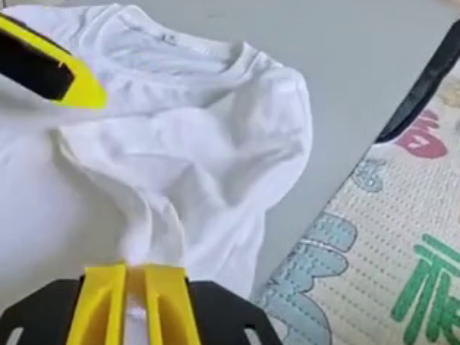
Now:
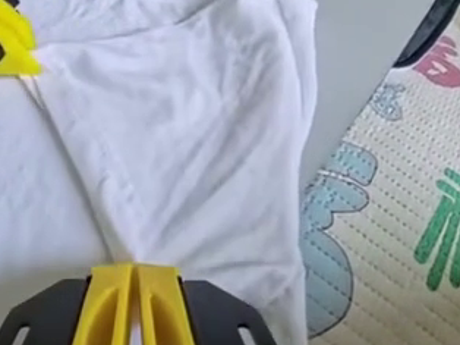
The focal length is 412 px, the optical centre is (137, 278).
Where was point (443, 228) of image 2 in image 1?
[419, 288]
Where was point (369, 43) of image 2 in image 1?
[354, 122]
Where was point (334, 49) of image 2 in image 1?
[320, 129]
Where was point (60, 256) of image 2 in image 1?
hidden
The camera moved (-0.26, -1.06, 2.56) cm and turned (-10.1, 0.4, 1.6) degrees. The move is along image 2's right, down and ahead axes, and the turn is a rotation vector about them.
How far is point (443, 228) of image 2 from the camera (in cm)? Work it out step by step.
Match in image 1: (419, 288)
Lens distortion: too large to triangulate
Depth by eye ≈ 23.5 cm
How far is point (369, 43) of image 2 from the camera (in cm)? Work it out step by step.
Match in image 1: (354, 122)
Lens distortion: too large to triangulate
Depth by eye ≈ 31.1 cm
